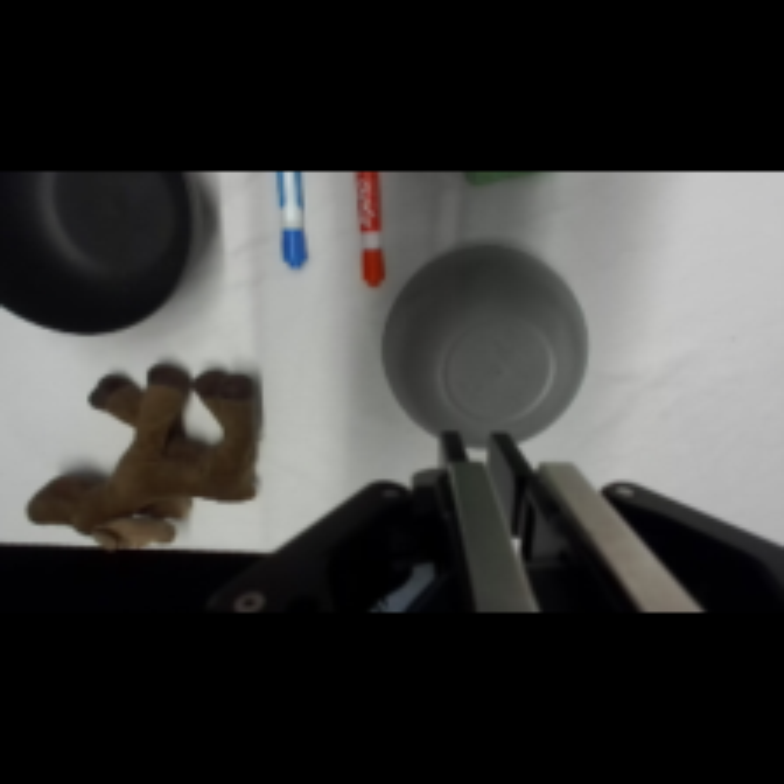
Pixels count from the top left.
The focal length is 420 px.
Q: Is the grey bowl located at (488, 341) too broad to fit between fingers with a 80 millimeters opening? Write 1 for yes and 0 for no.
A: 1
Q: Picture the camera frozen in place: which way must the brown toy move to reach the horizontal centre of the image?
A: right
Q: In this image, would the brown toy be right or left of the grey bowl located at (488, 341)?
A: left
